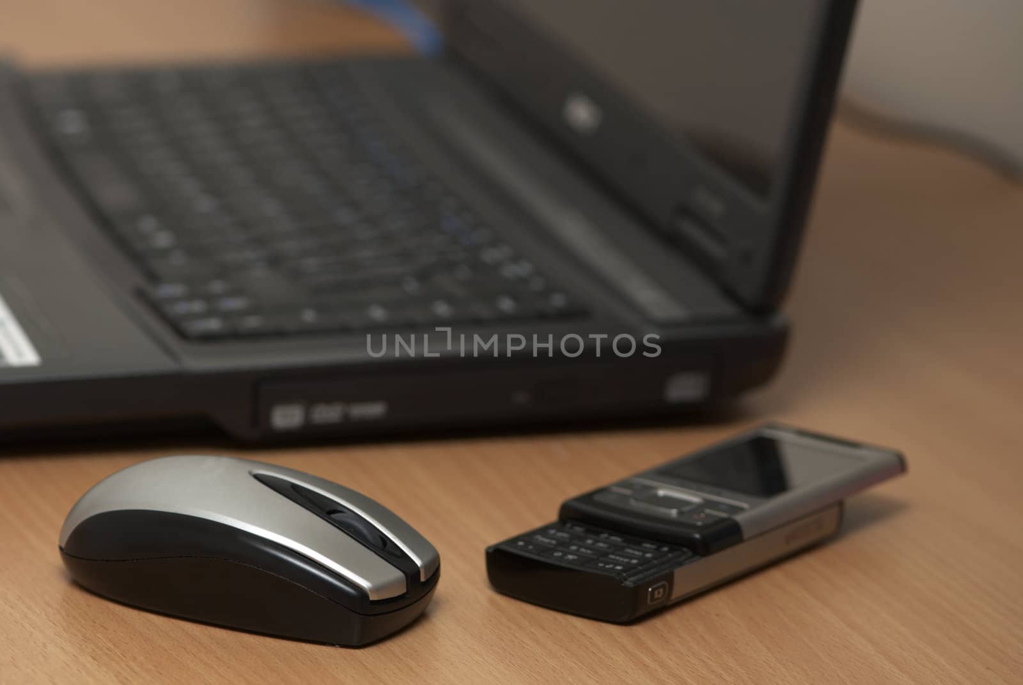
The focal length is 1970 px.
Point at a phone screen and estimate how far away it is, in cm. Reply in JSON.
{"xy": [762, 466], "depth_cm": 52.4}
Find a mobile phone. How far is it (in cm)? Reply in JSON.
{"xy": [690, 522], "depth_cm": 48.8}
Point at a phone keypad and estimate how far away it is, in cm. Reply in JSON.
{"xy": [598, 550], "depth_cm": 48.5}
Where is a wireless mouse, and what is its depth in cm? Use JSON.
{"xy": [250, 549], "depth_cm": 45.0}
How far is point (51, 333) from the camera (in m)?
0.533
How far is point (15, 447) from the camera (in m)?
0.534
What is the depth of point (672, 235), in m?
0.631
